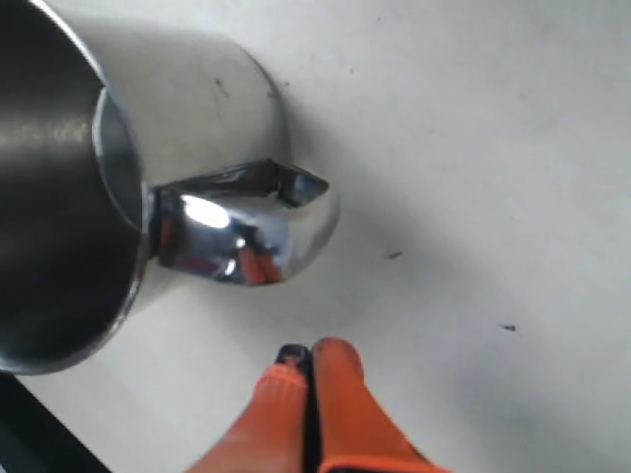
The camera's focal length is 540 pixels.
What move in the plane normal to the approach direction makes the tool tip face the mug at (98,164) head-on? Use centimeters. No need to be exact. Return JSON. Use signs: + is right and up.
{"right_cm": -7, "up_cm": 3}
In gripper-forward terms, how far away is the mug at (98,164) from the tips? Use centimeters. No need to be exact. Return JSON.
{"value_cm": 9}
